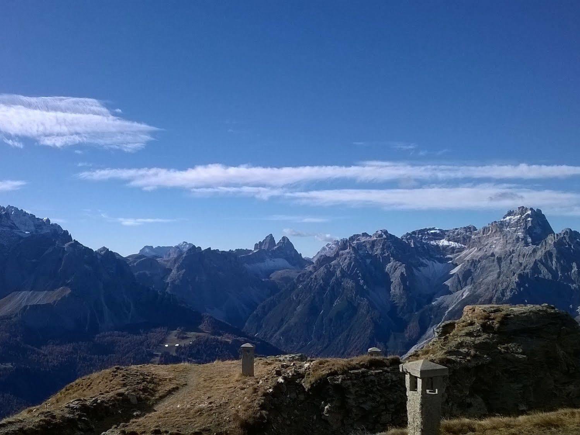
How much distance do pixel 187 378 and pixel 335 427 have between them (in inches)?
688

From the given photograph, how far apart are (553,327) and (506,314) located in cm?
356

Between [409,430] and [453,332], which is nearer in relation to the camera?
[409,430]

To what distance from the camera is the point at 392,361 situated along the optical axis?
39527 millimetres

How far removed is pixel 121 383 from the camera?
42745 mm

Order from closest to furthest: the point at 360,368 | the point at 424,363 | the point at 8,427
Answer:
1. the point at 424,363
2. the point at 8,427
3. the point at 360,368

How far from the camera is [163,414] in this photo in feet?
117

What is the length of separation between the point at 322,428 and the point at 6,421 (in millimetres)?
20927

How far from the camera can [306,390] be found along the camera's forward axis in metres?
36.7

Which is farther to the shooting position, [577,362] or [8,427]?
[577,362]

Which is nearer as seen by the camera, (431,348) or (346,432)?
(346,432)

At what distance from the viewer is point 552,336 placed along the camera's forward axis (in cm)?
4133

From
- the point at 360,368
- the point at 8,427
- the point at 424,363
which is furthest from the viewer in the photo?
the point at 360,368

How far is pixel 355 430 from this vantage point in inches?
1362

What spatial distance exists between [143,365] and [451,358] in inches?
1337

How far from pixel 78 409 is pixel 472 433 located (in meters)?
25.8

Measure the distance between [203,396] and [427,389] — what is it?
791 inches

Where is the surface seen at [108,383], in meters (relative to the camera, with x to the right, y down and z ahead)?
(-15.75, 14.39, 43.98)

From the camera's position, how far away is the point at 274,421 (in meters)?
33.7

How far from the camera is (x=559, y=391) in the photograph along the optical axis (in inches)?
1526

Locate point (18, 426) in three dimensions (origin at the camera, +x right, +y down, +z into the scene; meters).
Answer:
(-17.05, 13.11, 31.46)

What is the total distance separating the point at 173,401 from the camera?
3942 centimetres

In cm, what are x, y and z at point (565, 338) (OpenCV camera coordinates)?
(2154, 946, 4161)
